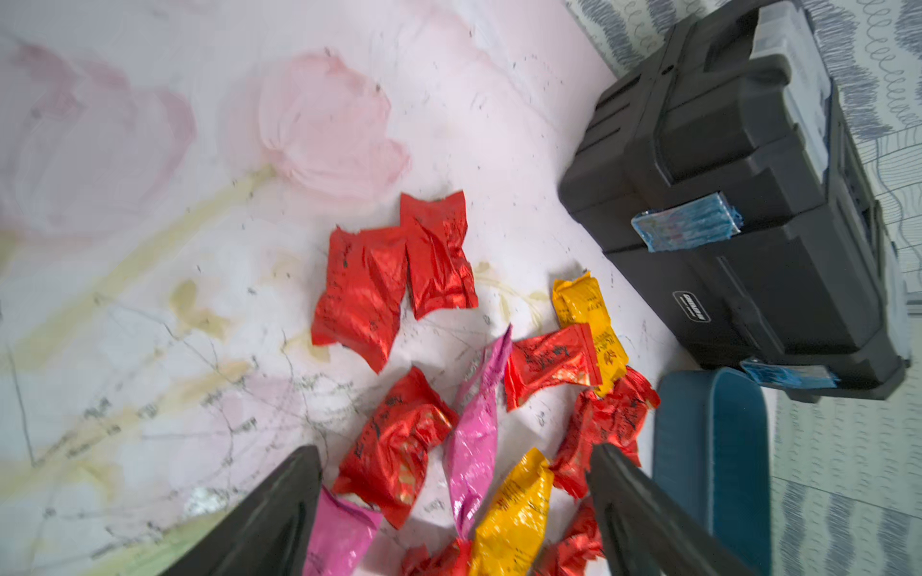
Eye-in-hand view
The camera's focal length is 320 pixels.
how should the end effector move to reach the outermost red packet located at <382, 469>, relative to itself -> 45 mm left, then 100 mm down, then 67 mm forward
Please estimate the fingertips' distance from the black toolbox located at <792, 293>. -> 378 mm
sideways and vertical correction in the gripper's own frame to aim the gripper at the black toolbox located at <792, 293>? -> 315 mm right, then 57 mm down
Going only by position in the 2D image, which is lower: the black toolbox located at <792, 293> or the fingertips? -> the fingertips
